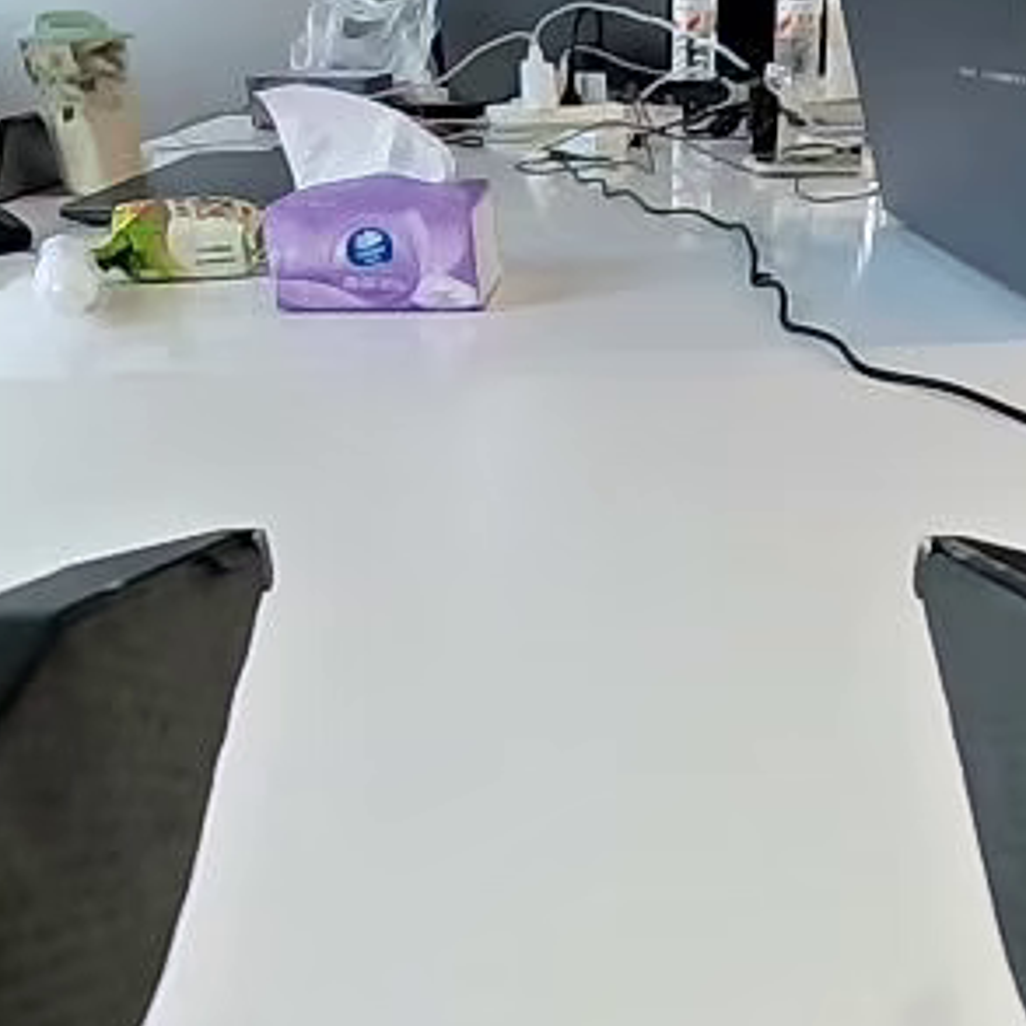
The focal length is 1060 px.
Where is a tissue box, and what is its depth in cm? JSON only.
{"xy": [362, 246], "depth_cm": 57.8}
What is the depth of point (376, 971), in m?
0.192
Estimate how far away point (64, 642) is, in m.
0.068
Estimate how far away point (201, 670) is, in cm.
8.8
